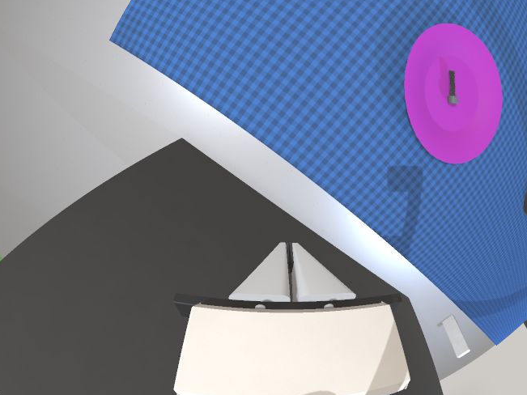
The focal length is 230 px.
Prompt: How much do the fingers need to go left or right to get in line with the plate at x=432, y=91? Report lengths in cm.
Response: right 15.8

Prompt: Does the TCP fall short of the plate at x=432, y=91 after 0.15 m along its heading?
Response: No.

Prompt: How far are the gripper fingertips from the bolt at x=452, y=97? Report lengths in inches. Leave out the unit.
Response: 8.9

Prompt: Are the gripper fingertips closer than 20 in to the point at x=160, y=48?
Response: Yes.

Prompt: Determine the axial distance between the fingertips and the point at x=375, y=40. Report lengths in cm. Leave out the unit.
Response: 12.1

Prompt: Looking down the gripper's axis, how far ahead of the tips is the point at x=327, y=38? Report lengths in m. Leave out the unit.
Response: 0.123

